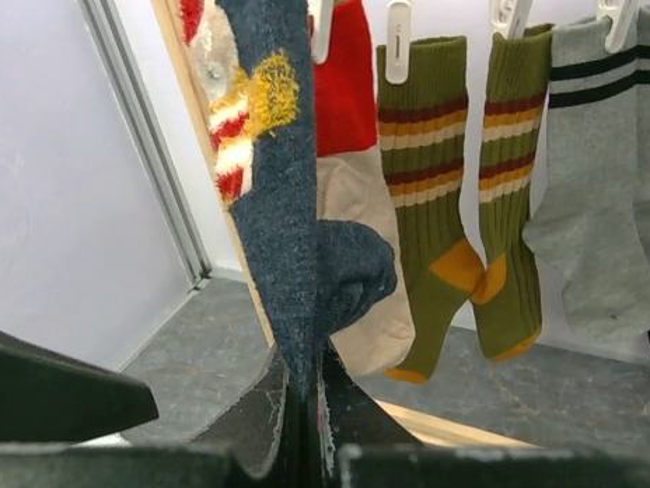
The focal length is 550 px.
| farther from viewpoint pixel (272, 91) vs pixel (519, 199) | Pixel (519, 199). |
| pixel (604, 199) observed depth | 43 cm. |
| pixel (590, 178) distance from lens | 42 cm. |
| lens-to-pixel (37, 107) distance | 65 cm. |
